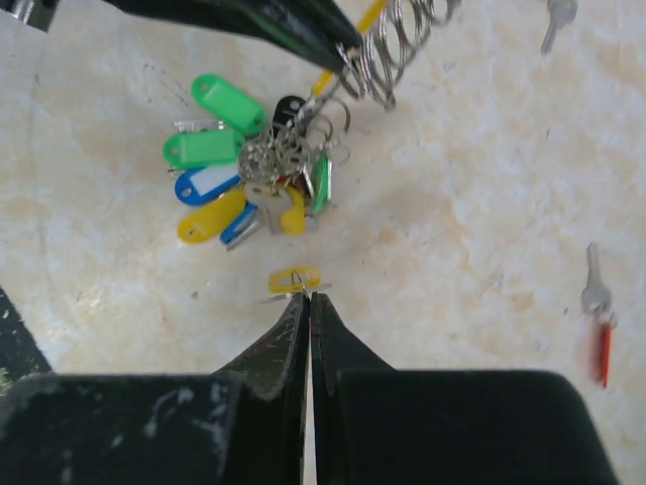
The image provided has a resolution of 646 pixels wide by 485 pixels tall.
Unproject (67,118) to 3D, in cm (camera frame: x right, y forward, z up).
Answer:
(-14.6, 22.3, 7.2)

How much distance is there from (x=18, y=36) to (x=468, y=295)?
0.32 meters

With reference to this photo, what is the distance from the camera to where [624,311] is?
0.985ft

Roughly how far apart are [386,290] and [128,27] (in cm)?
22.4

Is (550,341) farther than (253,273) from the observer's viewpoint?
Yes

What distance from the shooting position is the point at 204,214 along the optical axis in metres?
0.23

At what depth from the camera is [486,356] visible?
10.75 inches

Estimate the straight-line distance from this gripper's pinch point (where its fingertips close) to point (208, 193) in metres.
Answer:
0.12

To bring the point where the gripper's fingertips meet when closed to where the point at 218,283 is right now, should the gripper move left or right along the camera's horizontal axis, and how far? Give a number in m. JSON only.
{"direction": "left", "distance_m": 0.059}

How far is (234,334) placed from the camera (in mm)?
238

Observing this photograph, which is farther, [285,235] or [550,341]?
[550,341]

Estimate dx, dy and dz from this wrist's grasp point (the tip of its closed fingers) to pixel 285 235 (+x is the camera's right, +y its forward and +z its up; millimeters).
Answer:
(-20, 98, 26)

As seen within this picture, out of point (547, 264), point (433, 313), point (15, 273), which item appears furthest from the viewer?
point (547, 264)

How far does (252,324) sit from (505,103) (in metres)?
0.24

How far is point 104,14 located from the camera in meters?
0.23

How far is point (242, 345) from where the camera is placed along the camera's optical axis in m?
0.24

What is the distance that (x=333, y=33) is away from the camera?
4.54 inches

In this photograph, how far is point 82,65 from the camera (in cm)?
22.6

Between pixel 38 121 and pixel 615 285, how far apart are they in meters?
0.40

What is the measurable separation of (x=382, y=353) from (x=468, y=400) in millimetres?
233

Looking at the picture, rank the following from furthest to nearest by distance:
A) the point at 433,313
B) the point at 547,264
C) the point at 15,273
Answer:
the point at 547,264 → the point at 433,313 → the point at 15,273

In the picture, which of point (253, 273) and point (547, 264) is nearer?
point (253, 273)

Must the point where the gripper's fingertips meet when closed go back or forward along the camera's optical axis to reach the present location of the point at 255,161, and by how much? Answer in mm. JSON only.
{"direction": "forward", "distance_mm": 27}

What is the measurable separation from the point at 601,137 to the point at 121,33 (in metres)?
0.34

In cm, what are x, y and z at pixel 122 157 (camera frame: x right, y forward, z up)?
(-11.7, 22.8, 5.2)

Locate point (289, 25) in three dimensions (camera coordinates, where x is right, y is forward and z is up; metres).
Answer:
(-0.009, 0.106, 0.059)

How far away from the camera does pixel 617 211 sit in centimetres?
30.3
